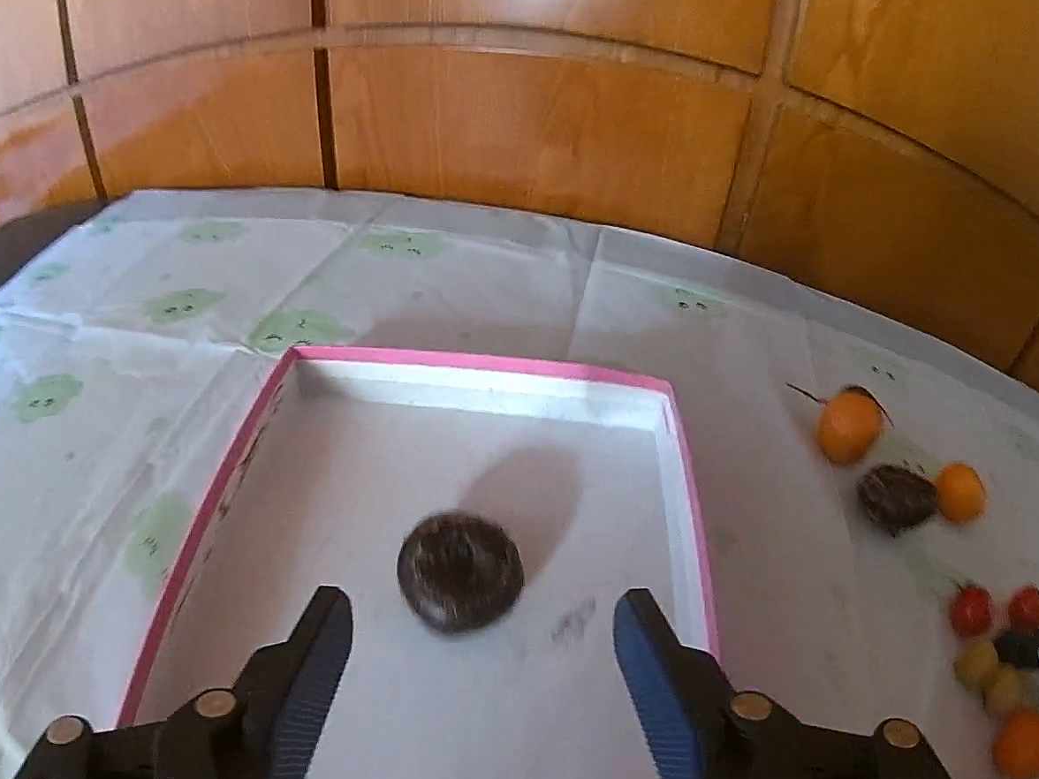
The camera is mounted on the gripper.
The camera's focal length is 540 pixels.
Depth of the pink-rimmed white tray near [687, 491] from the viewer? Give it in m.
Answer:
0.201 m
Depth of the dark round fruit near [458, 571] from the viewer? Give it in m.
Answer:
0.179 m
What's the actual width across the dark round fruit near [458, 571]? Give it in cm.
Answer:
4.4 cm
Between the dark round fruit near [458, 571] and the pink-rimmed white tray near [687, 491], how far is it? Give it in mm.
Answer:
94 mm
